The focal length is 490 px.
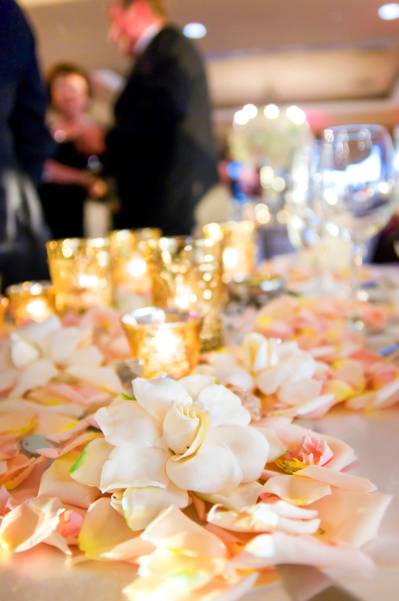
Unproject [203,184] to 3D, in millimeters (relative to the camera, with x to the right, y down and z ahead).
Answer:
(17, -484, 2057)

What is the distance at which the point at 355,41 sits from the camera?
595 centimetres

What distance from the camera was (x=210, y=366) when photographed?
423mm

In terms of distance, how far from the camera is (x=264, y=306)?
660mm

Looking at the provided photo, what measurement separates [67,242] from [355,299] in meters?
0.42

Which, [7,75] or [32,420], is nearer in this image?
[32,420]

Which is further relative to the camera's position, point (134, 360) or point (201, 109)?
point (201, 109)

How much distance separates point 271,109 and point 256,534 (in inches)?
231

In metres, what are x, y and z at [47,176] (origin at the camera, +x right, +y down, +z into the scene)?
(-0.81, -0.66, 2.63)

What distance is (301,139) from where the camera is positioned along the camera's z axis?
3383mm

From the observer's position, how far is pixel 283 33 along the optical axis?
553 centimetres

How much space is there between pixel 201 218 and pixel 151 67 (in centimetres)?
61

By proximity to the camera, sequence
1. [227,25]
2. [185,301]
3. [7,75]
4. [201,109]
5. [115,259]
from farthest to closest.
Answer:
[227,25] > [201,109] > [7,75] > [115,259] > [185,301]

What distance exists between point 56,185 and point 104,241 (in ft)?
6.81

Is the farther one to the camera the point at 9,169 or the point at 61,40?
the point at 61,40

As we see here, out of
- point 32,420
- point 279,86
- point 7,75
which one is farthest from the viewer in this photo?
point 279,86

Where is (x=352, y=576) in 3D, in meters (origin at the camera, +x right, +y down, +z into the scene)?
(0.07, 0.13, 0.23)

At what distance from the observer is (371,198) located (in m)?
0.71

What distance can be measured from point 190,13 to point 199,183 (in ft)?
12.0

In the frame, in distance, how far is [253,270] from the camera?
1.06 meters

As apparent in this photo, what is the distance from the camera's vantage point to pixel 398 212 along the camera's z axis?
1883 mm

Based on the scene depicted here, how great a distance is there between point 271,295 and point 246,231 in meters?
0.26

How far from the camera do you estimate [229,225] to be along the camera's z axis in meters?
0.97
